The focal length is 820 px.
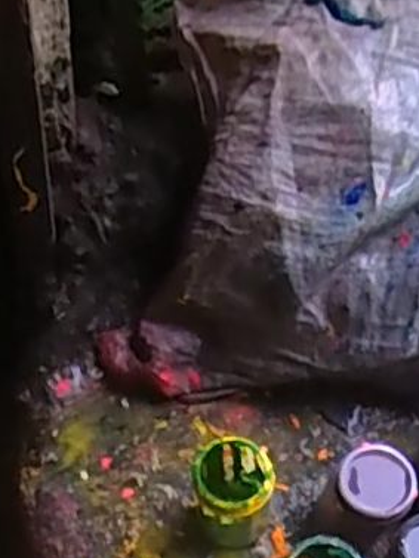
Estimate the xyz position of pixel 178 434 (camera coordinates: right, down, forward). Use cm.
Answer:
(-4.4, 22.1, 114.8)

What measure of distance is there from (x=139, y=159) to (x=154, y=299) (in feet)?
0.875

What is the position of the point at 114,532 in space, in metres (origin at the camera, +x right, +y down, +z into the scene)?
(-0.126, 0.335, 1.050)

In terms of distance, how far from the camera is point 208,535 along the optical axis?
1.027 m

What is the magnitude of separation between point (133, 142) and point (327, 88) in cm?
34.4

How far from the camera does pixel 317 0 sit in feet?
4.236

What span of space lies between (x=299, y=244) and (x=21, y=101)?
41.4 cm

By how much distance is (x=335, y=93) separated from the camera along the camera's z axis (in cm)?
114.7

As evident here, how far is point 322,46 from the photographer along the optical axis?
1.206m

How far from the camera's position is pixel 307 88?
114.4 cm

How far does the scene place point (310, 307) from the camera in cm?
110.4

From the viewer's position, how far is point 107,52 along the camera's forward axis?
1.453 metres

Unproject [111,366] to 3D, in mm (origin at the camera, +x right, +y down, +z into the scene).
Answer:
(-142, 128, 1186)

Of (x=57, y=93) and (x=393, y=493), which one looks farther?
(x=57, y=93)

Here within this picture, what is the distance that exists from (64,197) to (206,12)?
34.9 centimetres

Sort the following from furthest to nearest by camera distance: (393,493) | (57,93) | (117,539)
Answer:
1. (57,93)
2. (117,539)
3. (393,493)

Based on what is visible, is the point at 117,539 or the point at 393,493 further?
the point at 117,539

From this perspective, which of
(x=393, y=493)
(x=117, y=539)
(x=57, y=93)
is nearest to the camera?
(x=393, y=493)

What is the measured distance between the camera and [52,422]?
45.72 inches

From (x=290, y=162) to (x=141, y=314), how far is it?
0.302 meters

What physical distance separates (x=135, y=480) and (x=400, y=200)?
1.662 feet

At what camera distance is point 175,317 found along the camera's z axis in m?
1.191
